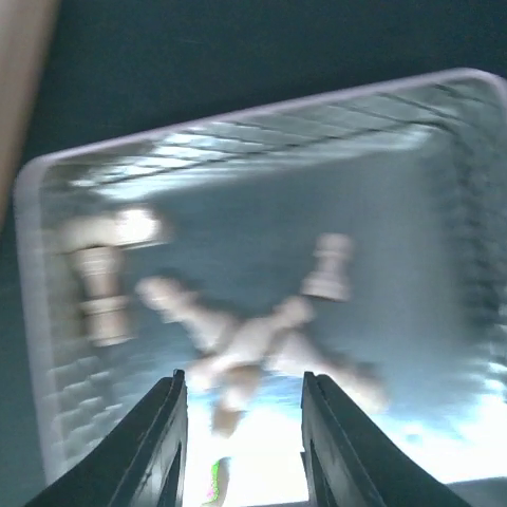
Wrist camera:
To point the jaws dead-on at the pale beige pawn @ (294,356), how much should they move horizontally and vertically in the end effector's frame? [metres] Go 0.023 metres to the right and 0.045 metres down.
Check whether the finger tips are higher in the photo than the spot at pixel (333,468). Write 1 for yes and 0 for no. 1.
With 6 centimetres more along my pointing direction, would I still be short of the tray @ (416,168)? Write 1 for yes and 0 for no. 1
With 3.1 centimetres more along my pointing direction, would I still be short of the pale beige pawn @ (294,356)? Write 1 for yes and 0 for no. 1
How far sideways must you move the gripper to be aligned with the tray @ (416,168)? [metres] Should be 0.075 metres to the right.
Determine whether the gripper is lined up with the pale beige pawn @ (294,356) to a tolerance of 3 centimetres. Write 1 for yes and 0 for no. 0
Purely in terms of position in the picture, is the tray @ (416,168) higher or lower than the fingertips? The tray @ (416,168) is higher in the picture.
